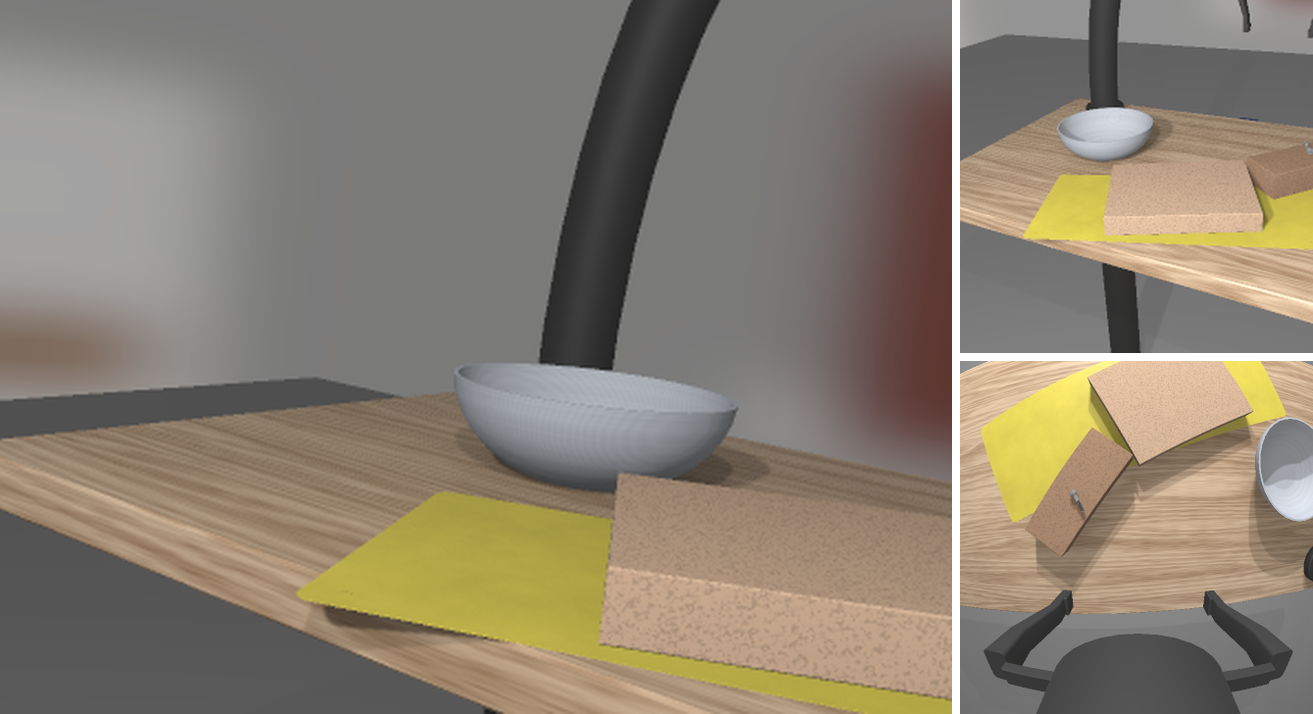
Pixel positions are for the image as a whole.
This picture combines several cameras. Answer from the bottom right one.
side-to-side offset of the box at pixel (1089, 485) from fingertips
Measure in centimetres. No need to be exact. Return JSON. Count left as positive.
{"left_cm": 7}
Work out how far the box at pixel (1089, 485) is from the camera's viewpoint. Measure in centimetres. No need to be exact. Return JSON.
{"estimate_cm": 32}
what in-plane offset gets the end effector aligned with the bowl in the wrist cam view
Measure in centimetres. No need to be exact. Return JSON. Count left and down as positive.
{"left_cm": -31, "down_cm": -14}
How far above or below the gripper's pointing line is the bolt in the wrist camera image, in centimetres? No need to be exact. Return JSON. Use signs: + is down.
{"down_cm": -7}
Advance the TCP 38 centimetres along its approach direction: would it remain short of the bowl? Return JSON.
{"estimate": false}
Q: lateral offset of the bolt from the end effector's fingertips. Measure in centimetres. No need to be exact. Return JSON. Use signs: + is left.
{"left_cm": 9}
